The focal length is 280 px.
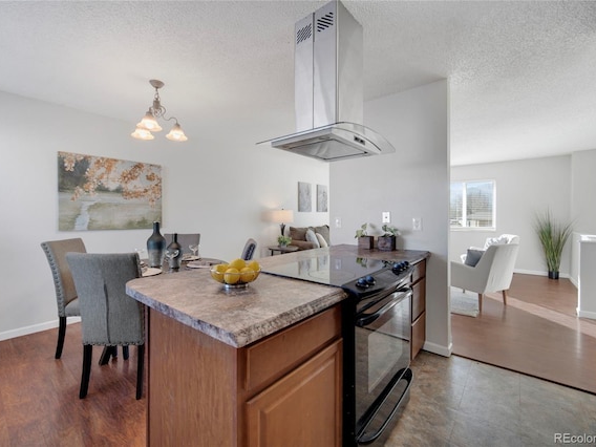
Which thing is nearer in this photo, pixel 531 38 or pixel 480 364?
pixel 531 38

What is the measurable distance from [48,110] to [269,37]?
8.62ft

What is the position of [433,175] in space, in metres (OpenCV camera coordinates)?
(1.19, -0.42, 2.54)

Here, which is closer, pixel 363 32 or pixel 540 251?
pixel 363 32

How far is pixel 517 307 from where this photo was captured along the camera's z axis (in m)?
3.74

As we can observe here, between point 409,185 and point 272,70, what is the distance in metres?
1.59

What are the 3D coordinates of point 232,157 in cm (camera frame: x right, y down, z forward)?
(-110, -109, 466)

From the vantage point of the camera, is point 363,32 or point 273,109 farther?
point 273,109

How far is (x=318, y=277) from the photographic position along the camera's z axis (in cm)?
143

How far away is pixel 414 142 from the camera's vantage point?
8.65 feet

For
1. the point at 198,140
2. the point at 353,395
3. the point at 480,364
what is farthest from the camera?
the point at 198,140

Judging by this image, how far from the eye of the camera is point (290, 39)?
195cm

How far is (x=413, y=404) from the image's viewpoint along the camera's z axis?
1850 mm

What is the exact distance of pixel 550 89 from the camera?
280 cm

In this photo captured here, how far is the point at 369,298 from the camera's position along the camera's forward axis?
1.35 m

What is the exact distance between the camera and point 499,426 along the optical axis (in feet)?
5.51

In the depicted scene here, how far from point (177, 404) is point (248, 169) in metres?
4.25

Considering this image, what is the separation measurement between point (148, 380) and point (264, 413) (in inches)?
25.6

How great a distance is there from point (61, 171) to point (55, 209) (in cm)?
41

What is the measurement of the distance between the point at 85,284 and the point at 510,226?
7.26 meters

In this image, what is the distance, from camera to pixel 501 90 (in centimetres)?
281

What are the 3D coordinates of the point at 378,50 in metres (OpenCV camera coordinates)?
(0.59, -1.27, 2.11)

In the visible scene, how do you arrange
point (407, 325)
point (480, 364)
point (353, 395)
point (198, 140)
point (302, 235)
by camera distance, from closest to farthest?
point (353, 395), point (407, 325), point (480, 364), point (198, 140), point (302, 235)
